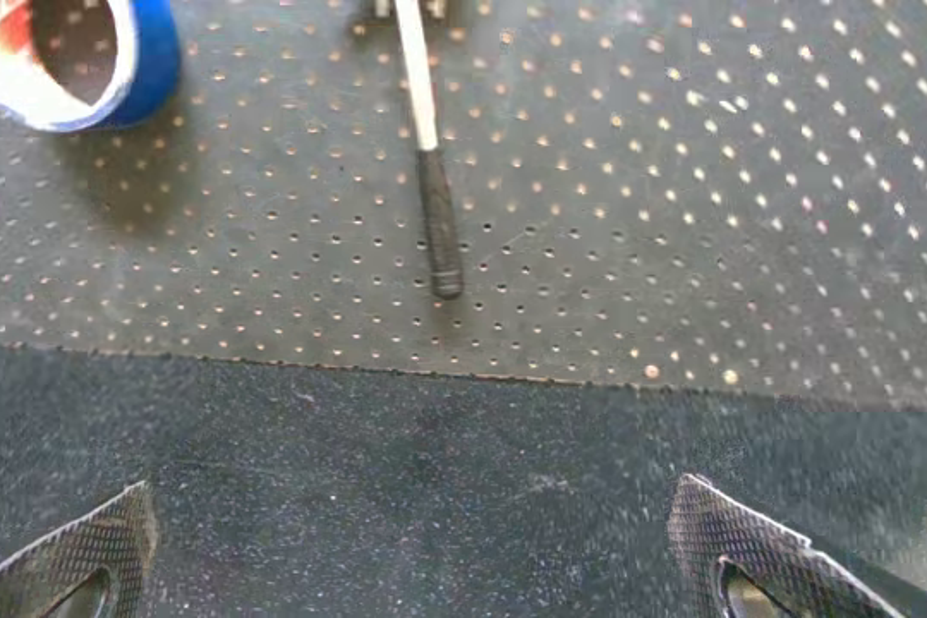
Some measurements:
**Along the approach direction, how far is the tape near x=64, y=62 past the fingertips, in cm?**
26.1 cm

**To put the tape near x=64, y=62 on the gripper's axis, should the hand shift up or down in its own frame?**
up

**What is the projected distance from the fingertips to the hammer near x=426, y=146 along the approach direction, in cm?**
24.4 cm

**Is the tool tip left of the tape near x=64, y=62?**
no

